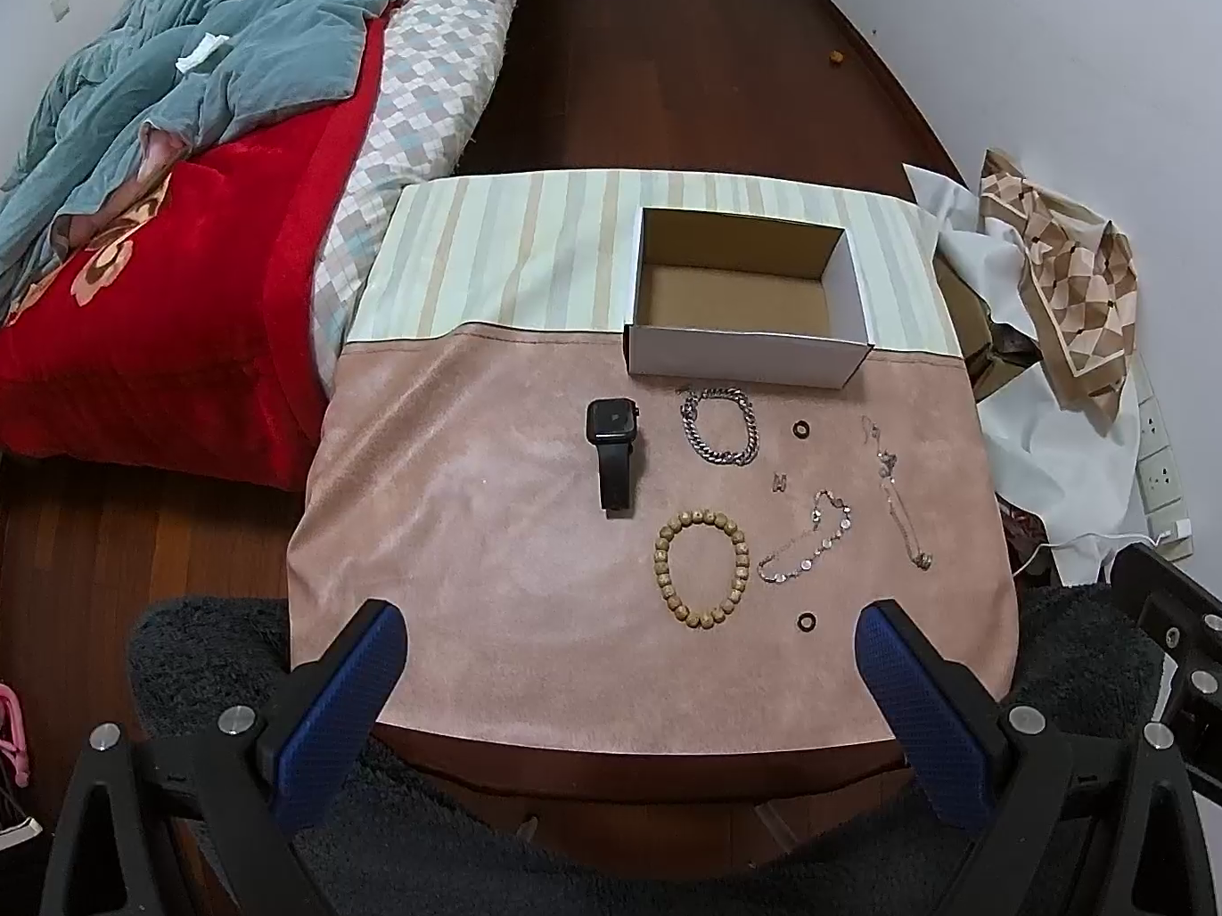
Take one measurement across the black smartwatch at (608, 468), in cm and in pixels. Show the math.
Physical span ~ 7.6 cm
Endpoints: (607, 510), (612, 398)
Span in the image = sqrt((612 - 607)**2 + (510 - 398)**2) = 112 px
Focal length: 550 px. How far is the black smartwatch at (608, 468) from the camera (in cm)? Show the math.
Distance from the camera = focal length * physical span / span in the image = 550 * 7.6 / 112 = 37.3 cm
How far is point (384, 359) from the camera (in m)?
0.44
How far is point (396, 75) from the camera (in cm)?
57.4
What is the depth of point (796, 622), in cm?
36.0
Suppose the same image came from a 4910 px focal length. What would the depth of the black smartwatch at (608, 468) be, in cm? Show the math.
Distance from the camera = focal length * physical span / span in the image = 4910 * 7.6 / 112 = 333.2 cm
